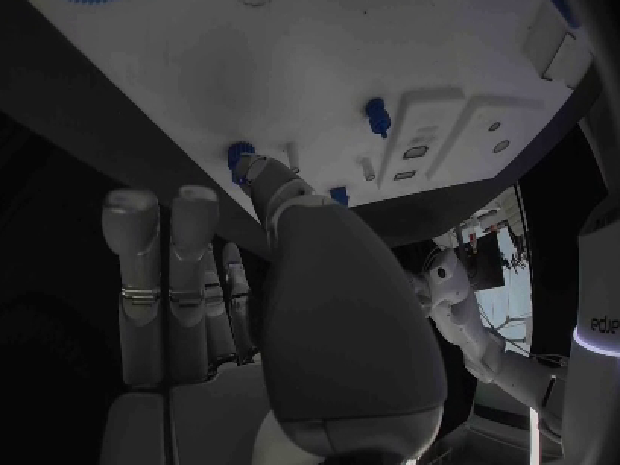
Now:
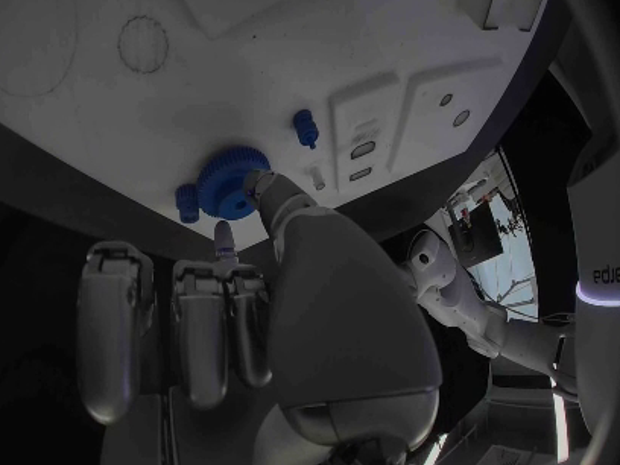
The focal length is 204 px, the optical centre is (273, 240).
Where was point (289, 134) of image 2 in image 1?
[358, 118]
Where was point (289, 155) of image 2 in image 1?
[349, 139]
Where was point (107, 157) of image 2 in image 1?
[166, 89]
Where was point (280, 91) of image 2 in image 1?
[366, 74]
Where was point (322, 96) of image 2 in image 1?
[399, 91]
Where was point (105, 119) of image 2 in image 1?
[180, 42]
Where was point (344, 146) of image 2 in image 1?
[402, 144]
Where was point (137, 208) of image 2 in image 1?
[179, 159]
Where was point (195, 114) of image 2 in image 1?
[281, 68]
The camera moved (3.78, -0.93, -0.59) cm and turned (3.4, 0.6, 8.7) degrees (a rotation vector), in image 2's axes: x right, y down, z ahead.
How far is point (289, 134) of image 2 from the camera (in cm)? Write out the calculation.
In image 1: (358, 118)
Lens distortion: too large to triangulate
Depth ≈ 14.3 cm
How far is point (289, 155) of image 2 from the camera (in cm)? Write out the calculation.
In image 1: (349, 139)
Lens distortion: too large to triangulate
Depth ≈ 16.3 cm
